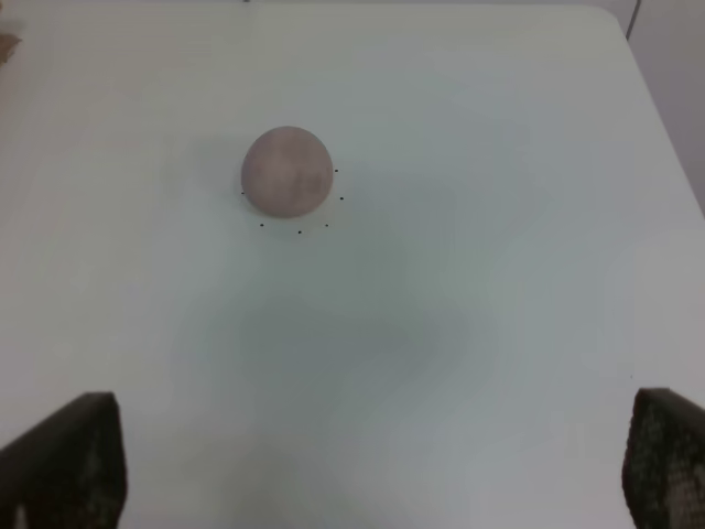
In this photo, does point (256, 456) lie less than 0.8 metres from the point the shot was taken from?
Yes
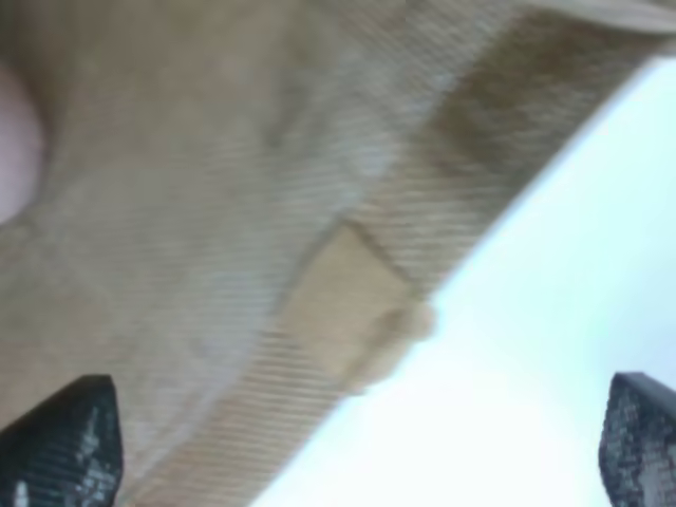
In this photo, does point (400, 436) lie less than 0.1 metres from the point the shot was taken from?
No
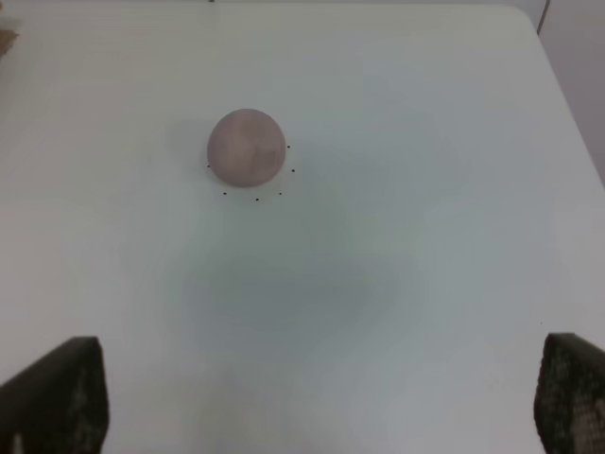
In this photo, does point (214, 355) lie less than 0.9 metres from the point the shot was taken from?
Yes
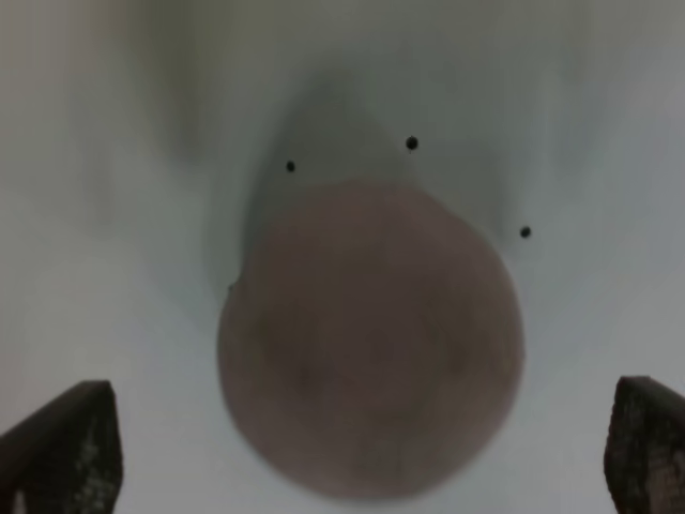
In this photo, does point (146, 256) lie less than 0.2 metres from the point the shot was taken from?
Yes
